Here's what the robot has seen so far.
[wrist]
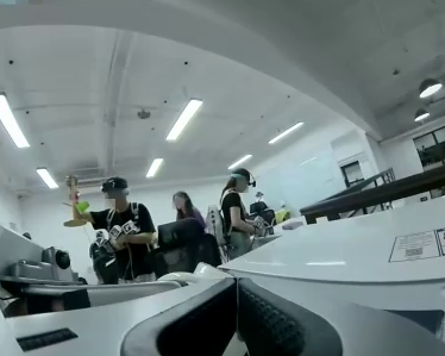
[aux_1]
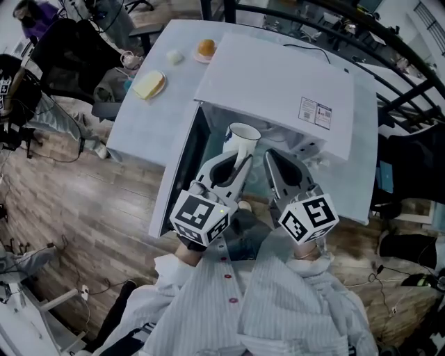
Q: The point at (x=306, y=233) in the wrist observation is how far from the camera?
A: 1 foot
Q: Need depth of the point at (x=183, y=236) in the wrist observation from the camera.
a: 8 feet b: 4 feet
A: b
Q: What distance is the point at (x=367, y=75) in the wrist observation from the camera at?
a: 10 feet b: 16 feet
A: a
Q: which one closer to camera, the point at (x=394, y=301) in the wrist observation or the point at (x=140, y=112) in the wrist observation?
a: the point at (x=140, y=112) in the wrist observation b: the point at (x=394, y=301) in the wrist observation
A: b
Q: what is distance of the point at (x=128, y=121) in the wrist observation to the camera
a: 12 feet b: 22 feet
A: a
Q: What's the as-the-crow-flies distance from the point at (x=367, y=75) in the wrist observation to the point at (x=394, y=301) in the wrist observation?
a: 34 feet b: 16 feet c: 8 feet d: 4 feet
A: b
